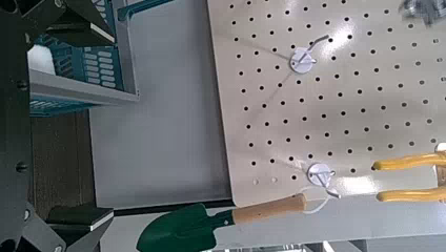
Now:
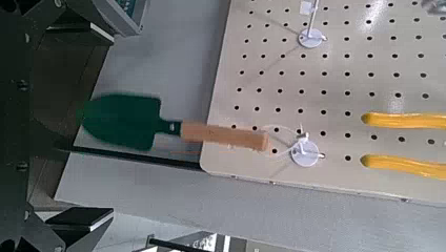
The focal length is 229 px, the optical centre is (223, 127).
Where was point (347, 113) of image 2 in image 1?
[346, 132]
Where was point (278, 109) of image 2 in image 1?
[288, 139]
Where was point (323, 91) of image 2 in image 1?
[323, 115]
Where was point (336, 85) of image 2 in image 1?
[332, 107]
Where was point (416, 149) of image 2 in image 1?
[401, 152]
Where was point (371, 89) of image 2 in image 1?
[362, 106]
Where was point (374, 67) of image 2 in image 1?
[361, 84]
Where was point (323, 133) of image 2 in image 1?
[330, 154]
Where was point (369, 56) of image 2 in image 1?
[356, 73]
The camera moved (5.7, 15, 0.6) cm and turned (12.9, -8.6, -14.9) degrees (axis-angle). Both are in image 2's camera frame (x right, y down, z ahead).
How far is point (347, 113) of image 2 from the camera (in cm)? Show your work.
Same point in image 1: (346, 132)
Lens distortion: small
Without the rotation = (346, 132) rotated by (-12.9, 8.6, 14.9) degrees = (388, 229)
Disparity in y = 229 - 113 = 116 px
Pixels from centre = 229 - 127 = 102 px
Depth = (focal length * move down - pixels from centre * move ahead) / disparity = (229 * 15 - 102 * 0.6) / 116 = (3435 - 61.2) / 116 = 3373.8 / 116 = 29.1 cm
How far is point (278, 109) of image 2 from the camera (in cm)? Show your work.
Same point in image 1: (288, 139)
Lens distortion: small
Without the rotation = (288, 139) rotated by (-12.9, 8.6, 14.9) degrees = (318, 217)
Disparity in y = 217 - 109 = 108 px
Pixels from centre = 217 - 127 = 90 px
Depth = (focal length * move down - pixels from centre * move ahead) / disparity = (229 * 15 - 90 * 0.6) / 108 = (3435 - 54) / 108 = 3381 / 108 = 31.3 cm
